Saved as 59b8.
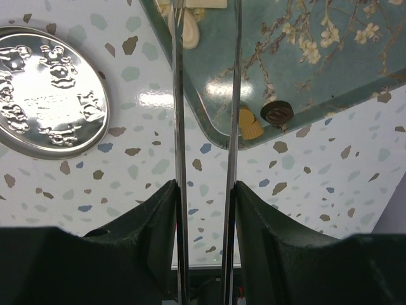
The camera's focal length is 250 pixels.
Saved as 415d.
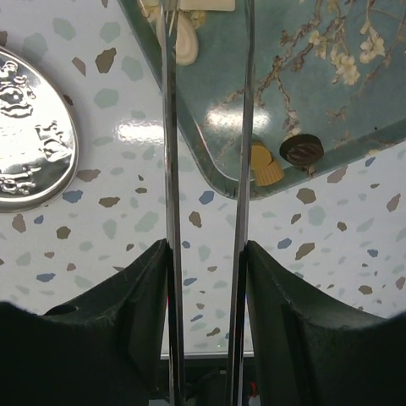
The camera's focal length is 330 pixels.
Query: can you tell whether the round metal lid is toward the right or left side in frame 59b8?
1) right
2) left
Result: 2
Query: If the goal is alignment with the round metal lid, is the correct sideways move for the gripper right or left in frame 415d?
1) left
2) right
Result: 1
